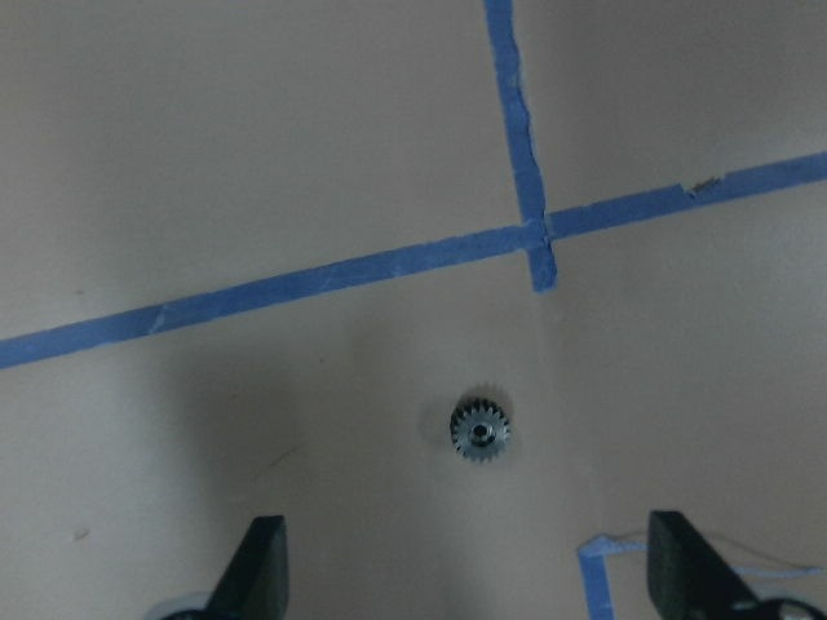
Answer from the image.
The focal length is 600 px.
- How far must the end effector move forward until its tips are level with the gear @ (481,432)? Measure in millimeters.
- 64 millimeters more.
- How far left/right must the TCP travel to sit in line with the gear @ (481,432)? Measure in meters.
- 0.011 meters right or so.
